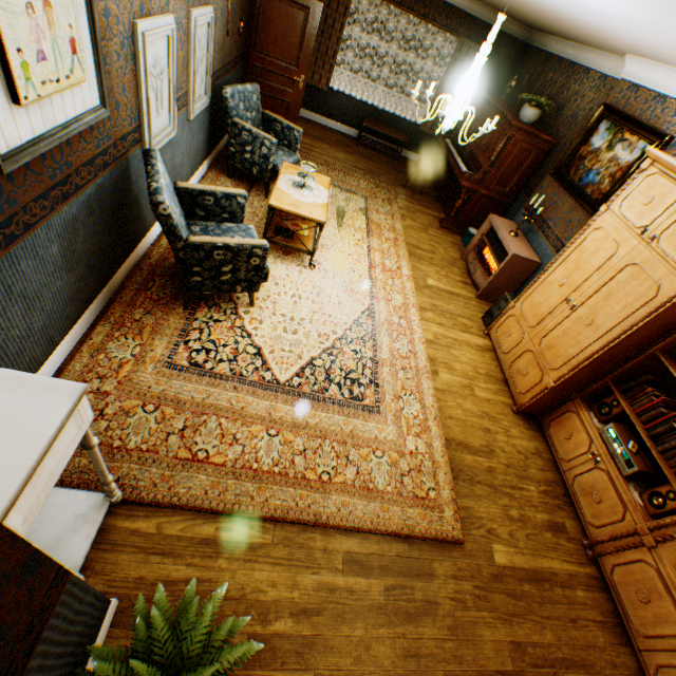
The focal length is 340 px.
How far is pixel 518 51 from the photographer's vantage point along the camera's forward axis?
7.58 metres

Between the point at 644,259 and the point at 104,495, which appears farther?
the point at 644,259

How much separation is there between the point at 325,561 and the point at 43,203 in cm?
298

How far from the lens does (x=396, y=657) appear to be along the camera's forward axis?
7.14 ft

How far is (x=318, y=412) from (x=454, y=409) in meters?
1.61

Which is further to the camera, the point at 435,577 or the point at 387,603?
the point at 435,577

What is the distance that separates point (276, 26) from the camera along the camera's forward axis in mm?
5855

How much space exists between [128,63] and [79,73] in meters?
0.87

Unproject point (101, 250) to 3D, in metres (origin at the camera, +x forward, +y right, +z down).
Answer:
(2.88, -2.01, -0.74)

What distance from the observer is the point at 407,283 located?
5059mm

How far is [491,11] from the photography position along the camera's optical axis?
23.1 ft

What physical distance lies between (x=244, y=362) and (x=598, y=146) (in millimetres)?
5361

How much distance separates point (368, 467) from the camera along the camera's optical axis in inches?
115

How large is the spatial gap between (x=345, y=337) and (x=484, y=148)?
203 inches

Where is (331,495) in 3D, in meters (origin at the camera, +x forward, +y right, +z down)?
(2.67, -0.05, 1.25)

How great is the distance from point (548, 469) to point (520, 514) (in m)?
0.78

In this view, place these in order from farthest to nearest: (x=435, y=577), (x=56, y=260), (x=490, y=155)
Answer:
(x=490, y=155), (x=435, y=577), (x=56, y=260)

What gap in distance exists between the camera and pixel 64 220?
7.57 feet

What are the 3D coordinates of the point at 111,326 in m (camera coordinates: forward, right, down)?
(2.99, -2.01, -0.10)

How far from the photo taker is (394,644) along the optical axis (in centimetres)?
222

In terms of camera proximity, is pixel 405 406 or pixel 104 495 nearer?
pixel 104 495

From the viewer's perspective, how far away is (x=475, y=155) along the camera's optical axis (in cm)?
654

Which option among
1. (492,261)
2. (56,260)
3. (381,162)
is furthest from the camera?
(381,162)
